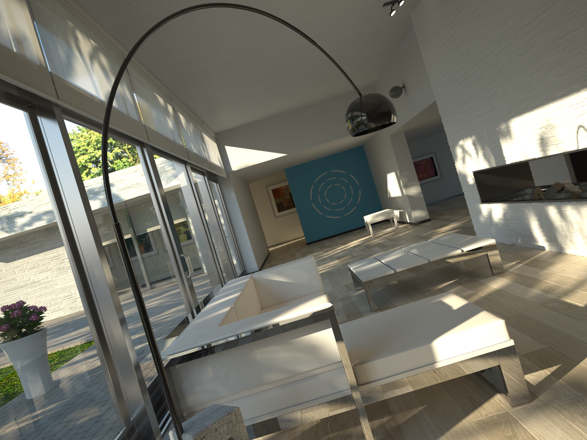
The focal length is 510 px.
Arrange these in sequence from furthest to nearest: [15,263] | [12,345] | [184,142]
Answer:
[184,142] > [15,263] > [12,345]

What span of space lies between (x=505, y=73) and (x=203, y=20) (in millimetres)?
2851

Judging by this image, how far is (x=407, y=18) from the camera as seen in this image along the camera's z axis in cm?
674

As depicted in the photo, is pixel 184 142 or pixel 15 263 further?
pixel 184 142

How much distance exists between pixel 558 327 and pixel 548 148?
1.92 meters

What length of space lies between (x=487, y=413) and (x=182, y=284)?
3188 mm

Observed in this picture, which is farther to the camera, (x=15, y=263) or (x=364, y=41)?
(x=364, y=41)

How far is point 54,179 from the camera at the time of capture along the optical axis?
9.71 ft

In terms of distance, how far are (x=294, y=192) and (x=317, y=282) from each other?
9.99m

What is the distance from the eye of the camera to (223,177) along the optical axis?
10.6 metres

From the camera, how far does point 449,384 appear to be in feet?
8.44

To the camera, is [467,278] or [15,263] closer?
[15,263]

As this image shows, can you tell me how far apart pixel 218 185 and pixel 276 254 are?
169 inches

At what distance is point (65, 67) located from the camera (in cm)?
326

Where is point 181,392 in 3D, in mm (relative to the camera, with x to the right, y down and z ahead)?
(-475, 758, 2156)

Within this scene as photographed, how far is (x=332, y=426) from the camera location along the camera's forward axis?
250cm

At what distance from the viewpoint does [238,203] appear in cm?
1075

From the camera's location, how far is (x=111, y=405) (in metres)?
2.85

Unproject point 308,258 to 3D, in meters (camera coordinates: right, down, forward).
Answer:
(0.12, 0.37, 4.18)

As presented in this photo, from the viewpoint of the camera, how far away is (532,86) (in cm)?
419

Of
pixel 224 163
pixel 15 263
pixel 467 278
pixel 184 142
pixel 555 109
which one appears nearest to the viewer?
pixel 15 263

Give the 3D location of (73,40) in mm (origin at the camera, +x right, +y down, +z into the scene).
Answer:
(-1549, -1213, 3572)

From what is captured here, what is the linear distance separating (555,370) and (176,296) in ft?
10.0
